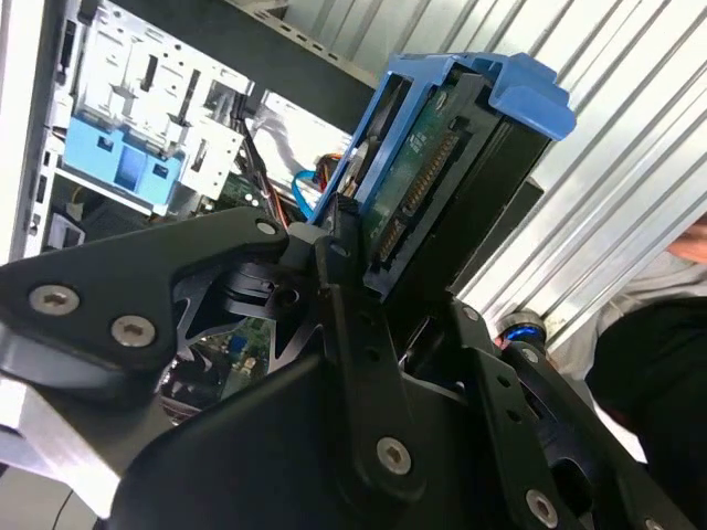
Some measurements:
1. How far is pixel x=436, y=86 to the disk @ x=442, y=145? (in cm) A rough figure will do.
3 centimetres
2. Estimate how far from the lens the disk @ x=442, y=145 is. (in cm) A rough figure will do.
11 centimetres
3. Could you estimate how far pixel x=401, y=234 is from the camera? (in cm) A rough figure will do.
12 centimetres
